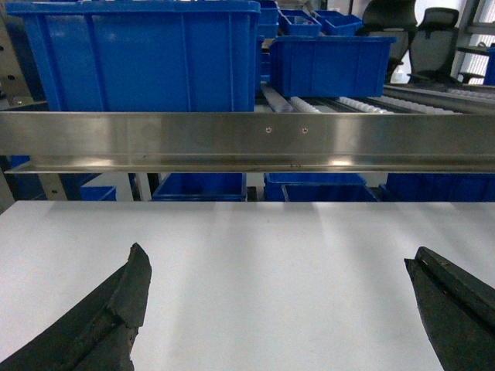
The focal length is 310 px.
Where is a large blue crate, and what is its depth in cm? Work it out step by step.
Pixel: (109, 56)
Edges: (34, 55), (254, 55)
Apparent span = 254 - 34 = 220 px
Physical span ≈ 33.0 cm
Distance from the camera = focal length * physical span / apparent span = 310 * 33.0 / 220 = 46.5 cm
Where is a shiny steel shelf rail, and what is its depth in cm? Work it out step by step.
Pixel: (66, 142)
Edges: (247, 112), (247, 170)
Apparent span = 170 - 112 = 58 px
Physical span ≈ 9.8 cm
Distance from the camera = focal length * physical span / apparent span = 310 * 9.8 / 58 = 52.4 cm
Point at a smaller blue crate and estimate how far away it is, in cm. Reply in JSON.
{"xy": [179, 185], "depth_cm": 155.6}
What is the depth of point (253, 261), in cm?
46.2
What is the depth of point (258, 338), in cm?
35.5
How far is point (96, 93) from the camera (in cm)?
48.2
